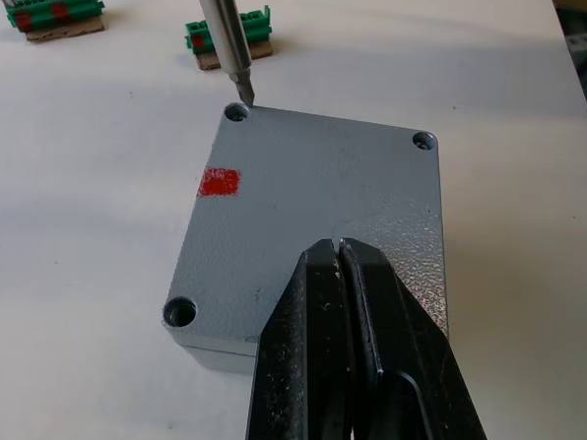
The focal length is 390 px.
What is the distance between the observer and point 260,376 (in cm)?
6.0

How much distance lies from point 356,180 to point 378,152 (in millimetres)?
14

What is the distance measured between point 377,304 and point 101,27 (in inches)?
9.43

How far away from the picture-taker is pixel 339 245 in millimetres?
103

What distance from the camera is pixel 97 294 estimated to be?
0.151m

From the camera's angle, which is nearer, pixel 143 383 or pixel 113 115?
pixel 143 383

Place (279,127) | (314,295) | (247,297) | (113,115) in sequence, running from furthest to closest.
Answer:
(113,115) → (279,127) → (247,297) → (314,295)

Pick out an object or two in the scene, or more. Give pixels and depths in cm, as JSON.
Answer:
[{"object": "lid", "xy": [318, 206], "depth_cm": 10.9}]

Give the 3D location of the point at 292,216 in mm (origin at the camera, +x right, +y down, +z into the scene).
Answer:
(0, -1, 107)

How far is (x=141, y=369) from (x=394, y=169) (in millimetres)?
112

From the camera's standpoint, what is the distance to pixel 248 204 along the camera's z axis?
110 millimetres

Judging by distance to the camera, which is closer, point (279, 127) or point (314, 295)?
point (314, 295)

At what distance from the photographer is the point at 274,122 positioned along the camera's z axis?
12.4cm

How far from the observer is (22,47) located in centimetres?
21.7

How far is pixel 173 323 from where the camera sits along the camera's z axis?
9.2cm

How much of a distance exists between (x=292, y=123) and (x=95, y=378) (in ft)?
0.368

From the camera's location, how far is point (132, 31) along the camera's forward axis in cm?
23.0

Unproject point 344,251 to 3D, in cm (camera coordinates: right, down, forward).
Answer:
(1.3, 0.8, 9.8)
